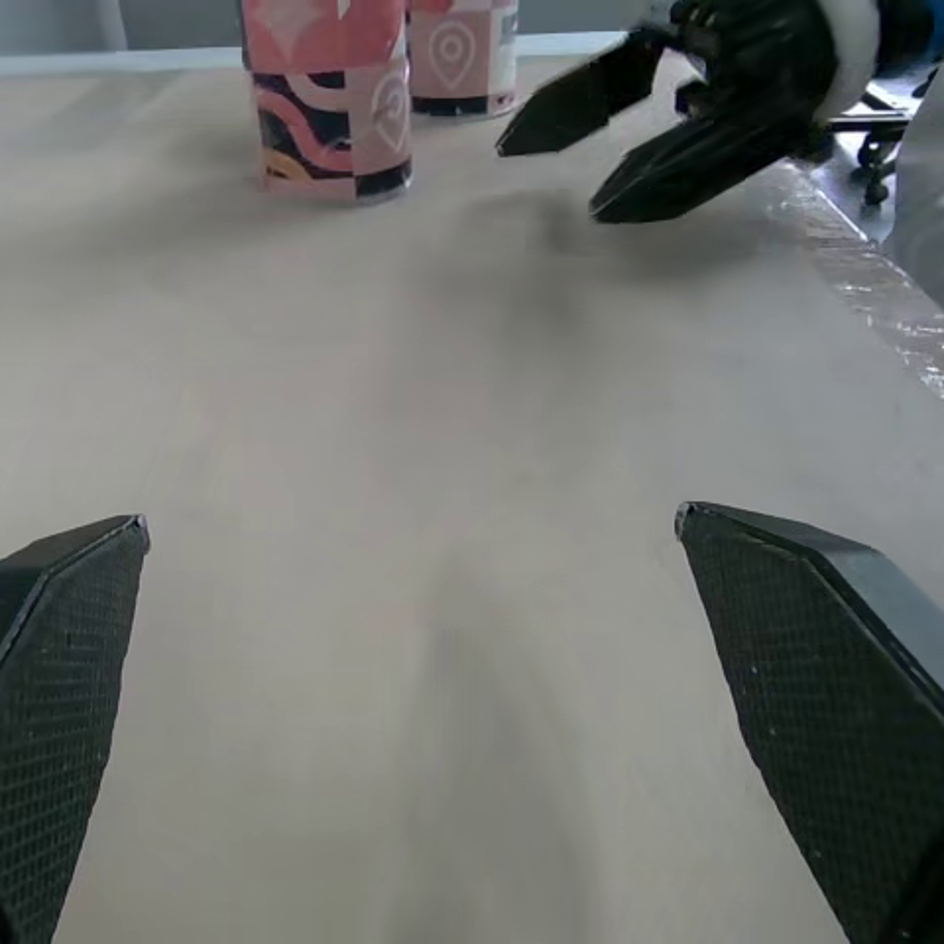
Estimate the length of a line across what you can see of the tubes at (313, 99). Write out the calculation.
True size ≈ 6.5 cm
Opposite edges: (255, 102), (410, 96)
Apparent size = √((410 - 255)² + (102 - 96)²) = 155 px
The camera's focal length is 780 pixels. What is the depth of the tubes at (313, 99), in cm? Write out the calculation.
Distance from the camera = focal length · true size / apparent size = 780 · 6.5 / 155 = 32.7 cm
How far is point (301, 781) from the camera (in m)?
0.125
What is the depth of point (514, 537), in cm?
17.0
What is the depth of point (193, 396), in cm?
22.4
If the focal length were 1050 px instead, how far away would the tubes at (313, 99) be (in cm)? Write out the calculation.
Distance from the camera = focal length · true size / apparent size = 1050 · 6.5 / 155 = 44.0 cm
